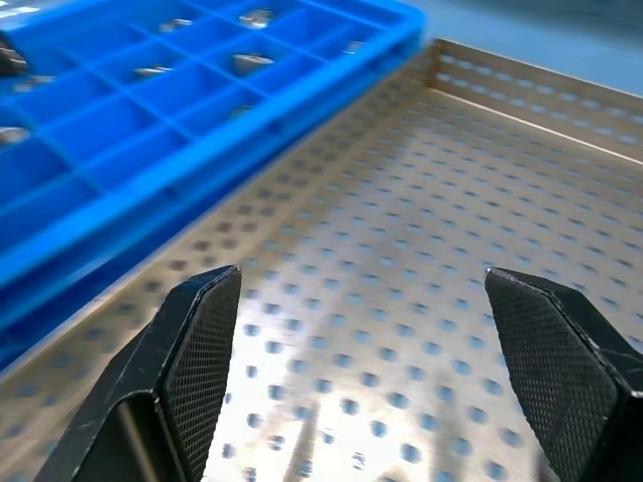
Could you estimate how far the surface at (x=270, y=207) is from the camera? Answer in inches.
8.8
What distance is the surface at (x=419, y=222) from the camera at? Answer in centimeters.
22.5
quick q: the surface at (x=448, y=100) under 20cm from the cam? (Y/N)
N
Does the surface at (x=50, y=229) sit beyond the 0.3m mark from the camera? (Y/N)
N
